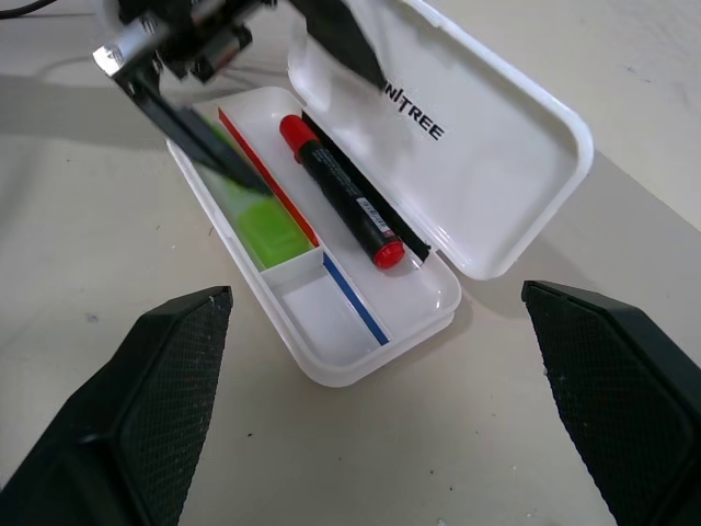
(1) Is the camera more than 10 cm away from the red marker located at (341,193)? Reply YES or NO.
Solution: YES
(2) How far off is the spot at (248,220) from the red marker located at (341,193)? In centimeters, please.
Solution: 5 cm
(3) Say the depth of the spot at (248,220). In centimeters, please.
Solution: 22 cm
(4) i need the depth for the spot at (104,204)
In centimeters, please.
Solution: 24 cm
